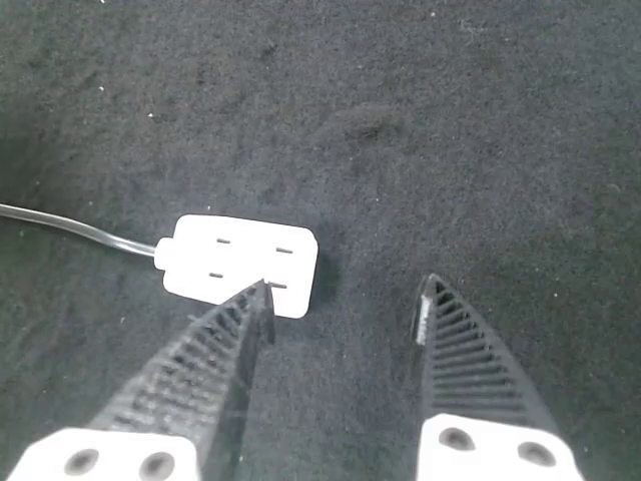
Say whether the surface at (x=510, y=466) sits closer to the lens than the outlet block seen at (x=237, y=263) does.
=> yes
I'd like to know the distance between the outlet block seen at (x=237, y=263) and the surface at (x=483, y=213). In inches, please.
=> 3.5 inches
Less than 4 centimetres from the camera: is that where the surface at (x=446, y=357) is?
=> no
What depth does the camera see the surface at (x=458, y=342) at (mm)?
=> 104 millimetres
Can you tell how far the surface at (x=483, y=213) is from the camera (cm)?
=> 16.4 centimetres
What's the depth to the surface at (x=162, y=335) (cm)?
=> 17.0 centimetres
